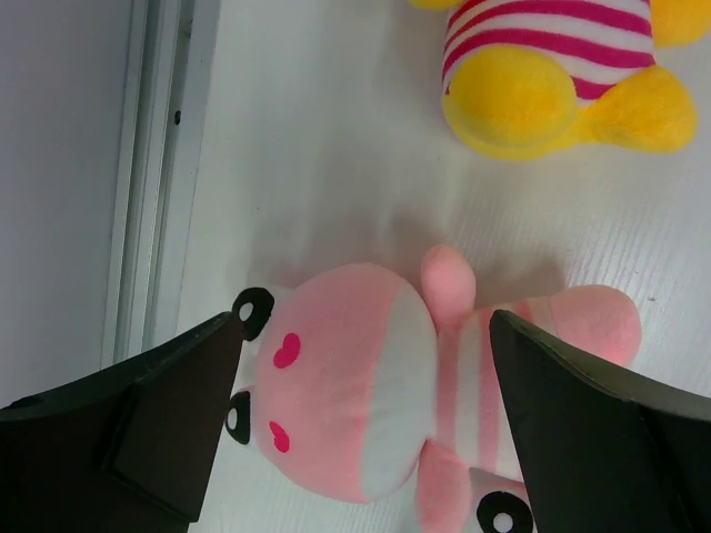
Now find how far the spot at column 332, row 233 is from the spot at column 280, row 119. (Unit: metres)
0.069m.
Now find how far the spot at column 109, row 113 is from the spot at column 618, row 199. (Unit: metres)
0.312m.
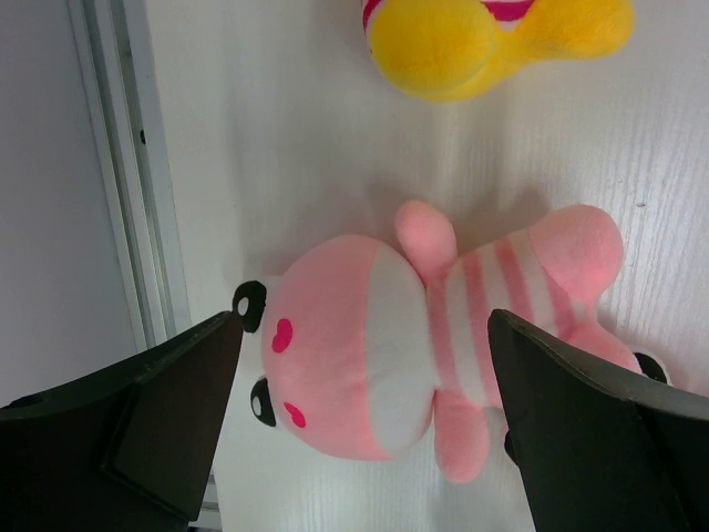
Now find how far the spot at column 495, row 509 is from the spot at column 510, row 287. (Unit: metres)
0.195m.
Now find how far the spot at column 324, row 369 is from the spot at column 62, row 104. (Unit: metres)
0.244m.
